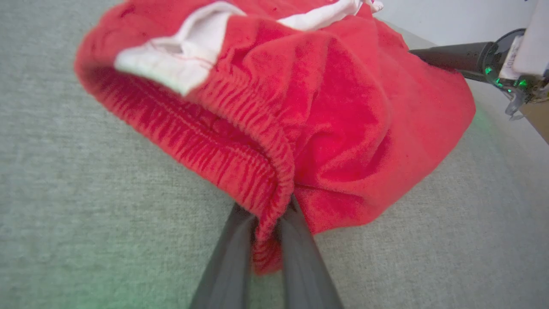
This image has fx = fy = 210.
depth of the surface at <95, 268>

About 0.069 metres

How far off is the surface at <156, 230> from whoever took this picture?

About 0.079 metres

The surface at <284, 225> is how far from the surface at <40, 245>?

About 0.081 metres

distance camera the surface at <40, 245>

About 0.066 metres

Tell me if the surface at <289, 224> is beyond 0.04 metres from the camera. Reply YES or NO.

YES

